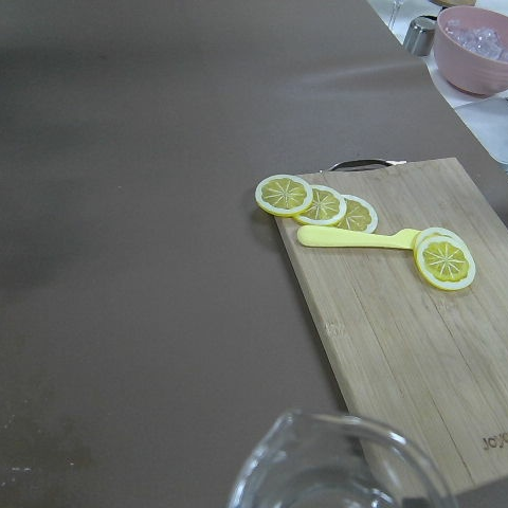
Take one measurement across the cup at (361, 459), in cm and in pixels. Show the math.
Physical size ≈ 13.1 cm
Endpoints: (247, 459), (430, 459)
Size in pixels = 430 - 247 = 183 px
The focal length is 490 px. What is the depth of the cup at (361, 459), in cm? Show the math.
Distance = focal length * physical size / size in pixels = 490 * 13.1 / 183 = 35.1 cm
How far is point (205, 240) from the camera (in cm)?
47.1
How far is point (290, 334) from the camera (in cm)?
42.2
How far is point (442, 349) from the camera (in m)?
0.41
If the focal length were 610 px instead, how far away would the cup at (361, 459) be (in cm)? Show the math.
Distance = focal length * physical size / size in pixels = 610 * 13.1 / 183 = 43.7 cm
